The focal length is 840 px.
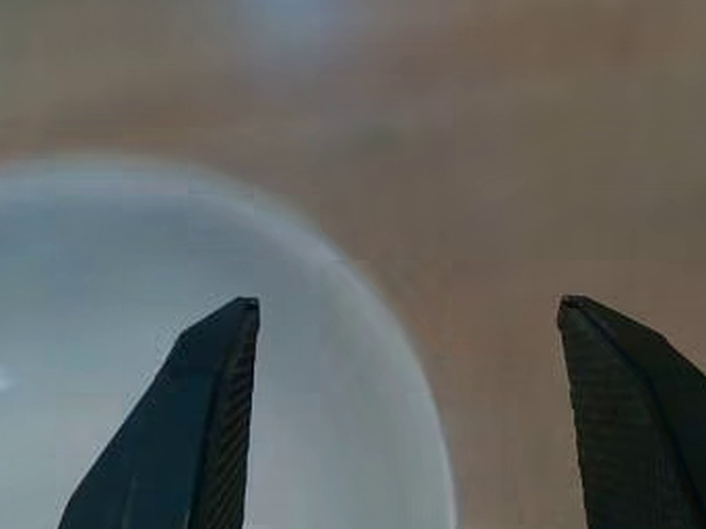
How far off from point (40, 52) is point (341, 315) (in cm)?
17.9

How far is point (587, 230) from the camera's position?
0.19 metres

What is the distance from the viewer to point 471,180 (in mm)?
206

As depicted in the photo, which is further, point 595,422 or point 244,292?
point 244,292

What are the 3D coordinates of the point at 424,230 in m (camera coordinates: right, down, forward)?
(0.016, -0.008, 0.196)

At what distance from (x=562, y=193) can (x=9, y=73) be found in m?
0.17

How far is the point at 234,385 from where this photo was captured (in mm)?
89

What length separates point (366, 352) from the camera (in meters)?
0.12

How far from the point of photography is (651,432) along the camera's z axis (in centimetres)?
8.3

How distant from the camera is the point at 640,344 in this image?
9.3 cm

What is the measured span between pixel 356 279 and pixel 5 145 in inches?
5.71

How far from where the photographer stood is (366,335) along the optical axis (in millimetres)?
123

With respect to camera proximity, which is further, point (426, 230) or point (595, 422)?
point (426, 230)

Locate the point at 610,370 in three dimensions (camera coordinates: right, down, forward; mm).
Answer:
(28, 11, 93)

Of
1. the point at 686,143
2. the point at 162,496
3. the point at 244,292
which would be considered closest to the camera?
the point at 162,496

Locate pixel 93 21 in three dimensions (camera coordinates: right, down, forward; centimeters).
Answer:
(-8.4, -7.9, 26.7)

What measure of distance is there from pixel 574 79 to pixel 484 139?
3.5 centimetres

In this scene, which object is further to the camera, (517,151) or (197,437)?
(517,151)

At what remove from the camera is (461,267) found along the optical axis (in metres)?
0.19

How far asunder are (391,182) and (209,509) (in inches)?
5.53

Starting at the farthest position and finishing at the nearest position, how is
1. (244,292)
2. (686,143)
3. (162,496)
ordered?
(686,143) > (244,292) > (162,496)

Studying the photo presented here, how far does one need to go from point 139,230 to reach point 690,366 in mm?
96

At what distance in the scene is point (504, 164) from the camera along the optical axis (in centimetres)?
20.9
